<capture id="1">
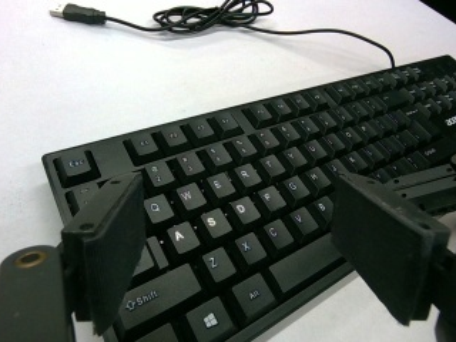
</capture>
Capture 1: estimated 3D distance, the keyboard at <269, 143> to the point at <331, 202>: 0.053 m
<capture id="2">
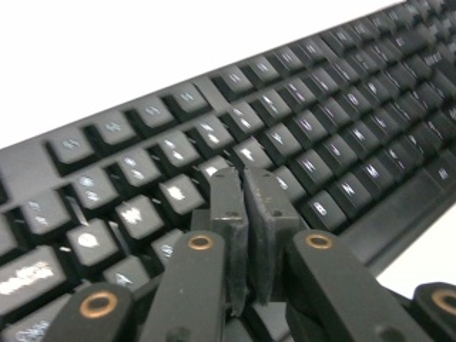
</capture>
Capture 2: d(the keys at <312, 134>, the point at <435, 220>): 0.075 m
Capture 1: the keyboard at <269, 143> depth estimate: 0.201 m
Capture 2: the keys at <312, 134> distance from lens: 0.156 m
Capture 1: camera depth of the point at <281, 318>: 0.146 m
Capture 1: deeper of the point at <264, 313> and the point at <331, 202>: the point at <331, 202>
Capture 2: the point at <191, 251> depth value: 0.066 m
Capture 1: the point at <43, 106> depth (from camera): 0.201 m
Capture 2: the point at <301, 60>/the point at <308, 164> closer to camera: the point at <308, 164>
